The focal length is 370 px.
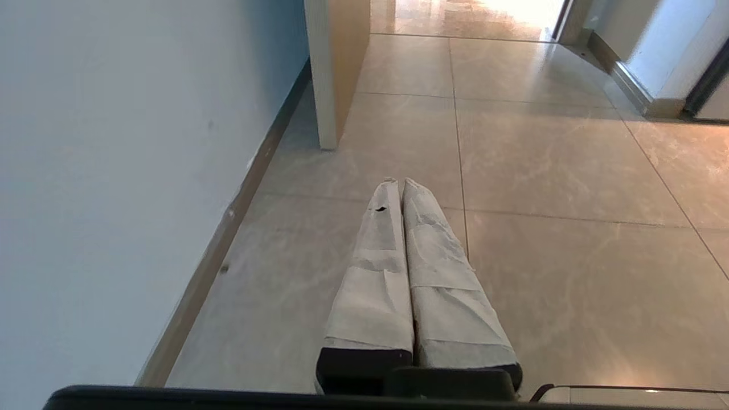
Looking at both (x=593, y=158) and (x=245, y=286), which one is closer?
(x=245, y=286)

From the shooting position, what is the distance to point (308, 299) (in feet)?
2.731

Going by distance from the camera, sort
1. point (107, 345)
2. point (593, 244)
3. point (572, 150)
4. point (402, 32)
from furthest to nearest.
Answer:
1. point (402, 32)
2. point (572, 150)
3. point (593, 244)
4. point (107, 345)

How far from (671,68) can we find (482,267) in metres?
1.058

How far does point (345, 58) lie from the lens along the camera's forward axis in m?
1.217

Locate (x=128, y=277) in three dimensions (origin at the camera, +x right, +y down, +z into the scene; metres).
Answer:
(-0.387, 0.109, 0.607)

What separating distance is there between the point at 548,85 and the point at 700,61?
466 millimetres

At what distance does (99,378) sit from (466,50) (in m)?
1.815

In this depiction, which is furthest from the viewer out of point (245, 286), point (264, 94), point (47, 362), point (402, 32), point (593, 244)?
point (402, 32)

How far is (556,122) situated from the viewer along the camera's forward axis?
1.331 metres

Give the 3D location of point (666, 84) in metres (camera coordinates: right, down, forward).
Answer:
(1.060, -0.443, 1.287)

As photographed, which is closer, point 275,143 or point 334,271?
point 334,271

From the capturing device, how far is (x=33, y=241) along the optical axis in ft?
1.453

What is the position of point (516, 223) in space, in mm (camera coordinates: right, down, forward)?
(409, 34, 991)

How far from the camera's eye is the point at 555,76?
1586 mm

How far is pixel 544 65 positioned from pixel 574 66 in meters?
0.135

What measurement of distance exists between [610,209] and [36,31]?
1.239m

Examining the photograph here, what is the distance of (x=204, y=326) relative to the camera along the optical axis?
31.06 inches

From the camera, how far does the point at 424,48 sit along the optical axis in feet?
5.858

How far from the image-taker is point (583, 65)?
1.656 meters

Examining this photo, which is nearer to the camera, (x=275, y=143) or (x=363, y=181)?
(x=363, y=181)

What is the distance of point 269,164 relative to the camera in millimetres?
1165

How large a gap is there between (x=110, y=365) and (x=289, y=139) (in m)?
0.846
